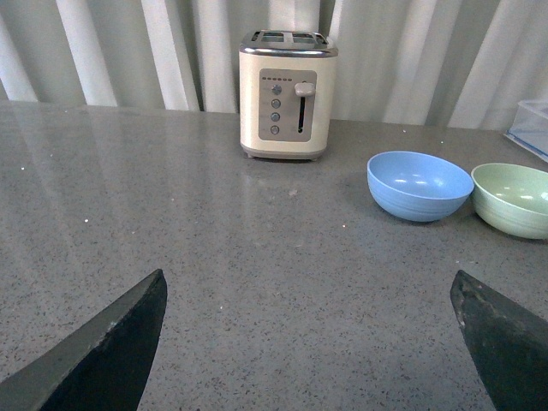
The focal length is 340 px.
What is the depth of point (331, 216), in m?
0.45
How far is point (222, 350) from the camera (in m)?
0.28
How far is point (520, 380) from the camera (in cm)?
7.6
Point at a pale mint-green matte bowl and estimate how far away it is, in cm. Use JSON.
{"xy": [510, 192], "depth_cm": 49.3}
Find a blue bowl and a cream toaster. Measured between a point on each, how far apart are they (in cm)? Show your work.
Blue bowl: pixel (421, 187), depth ≈ 50.3 cm
Cream toaster: pixel (288, 68), depth ≈ 49.3 cm
Offset across the image ≈ 26.2 cm
Depth offset = 50.3 - 49.3 = 1.0 cm
Straight-line distance = √(offset across the image² + depth offset²) = √(26.2² + 1.0²) = 26.2 cm
